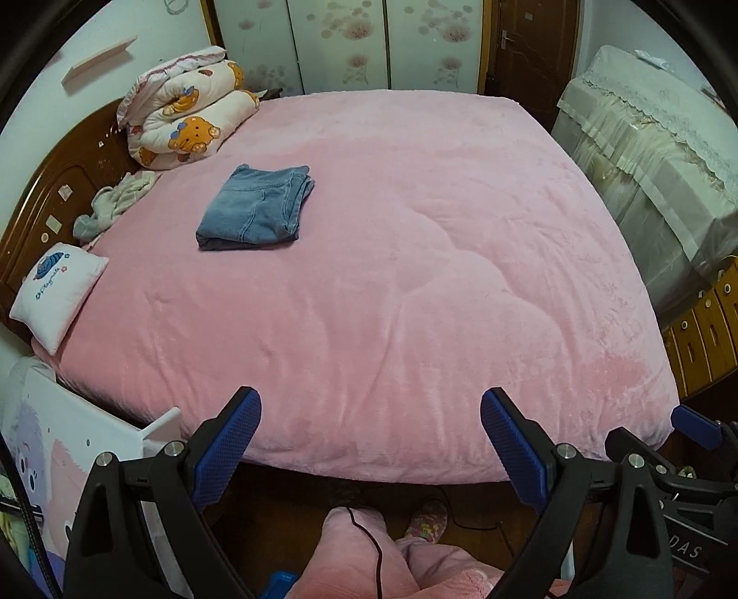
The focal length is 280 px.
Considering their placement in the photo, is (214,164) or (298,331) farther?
(214,164)

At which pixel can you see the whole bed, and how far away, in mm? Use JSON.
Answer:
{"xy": [414, 277], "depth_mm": 630}

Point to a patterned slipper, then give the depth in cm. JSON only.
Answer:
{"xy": [427, 518], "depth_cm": 72.9}

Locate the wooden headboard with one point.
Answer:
[50, 193]

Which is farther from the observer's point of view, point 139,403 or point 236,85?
point 236,85

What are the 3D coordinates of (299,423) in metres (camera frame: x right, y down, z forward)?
(-0.132, 0.218, 0.511)

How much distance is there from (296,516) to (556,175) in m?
1.648

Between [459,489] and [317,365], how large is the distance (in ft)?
2.483

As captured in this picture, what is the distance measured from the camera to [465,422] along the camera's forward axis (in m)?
0.480

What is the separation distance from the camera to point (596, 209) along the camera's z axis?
2.267 ft

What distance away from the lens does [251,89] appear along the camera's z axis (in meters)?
1.764

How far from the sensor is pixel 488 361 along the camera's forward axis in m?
0.524

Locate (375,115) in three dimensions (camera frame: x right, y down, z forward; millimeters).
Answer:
(39, -907, 1098)

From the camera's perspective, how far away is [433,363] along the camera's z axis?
537mm

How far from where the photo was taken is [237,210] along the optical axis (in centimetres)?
70.4

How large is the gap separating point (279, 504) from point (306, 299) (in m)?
0.897

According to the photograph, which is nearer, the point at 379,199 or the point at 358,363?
the point at 358,363

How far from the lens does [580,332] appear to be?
0.519 metres

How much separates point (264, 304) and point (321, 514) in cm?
85.8

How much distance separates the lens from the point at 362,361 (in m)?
0.553
